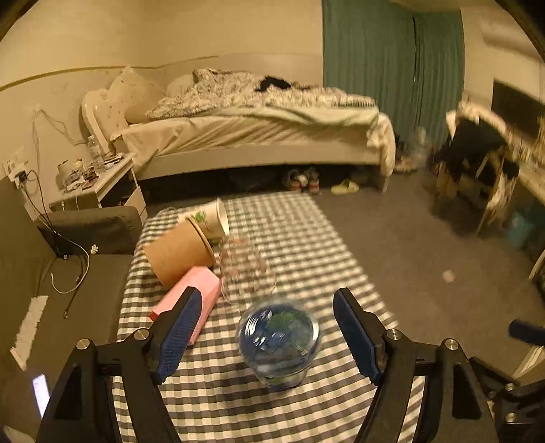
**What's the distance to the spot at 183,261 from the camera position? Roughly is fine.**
I'd say 28 cm.

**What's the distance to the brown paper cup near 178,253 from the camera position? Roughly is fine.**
I'd say 28 cm.

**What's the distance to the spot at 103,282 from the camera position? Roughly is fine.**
I'd say 54 cm.

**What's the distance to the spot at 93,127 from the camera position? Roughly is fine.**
I'd say 94 cm.

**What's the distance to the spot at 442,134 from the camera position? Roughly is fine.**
I'd say 221 cm.

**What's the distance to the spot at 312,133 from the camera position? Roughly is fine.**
I'd say 130 cm.

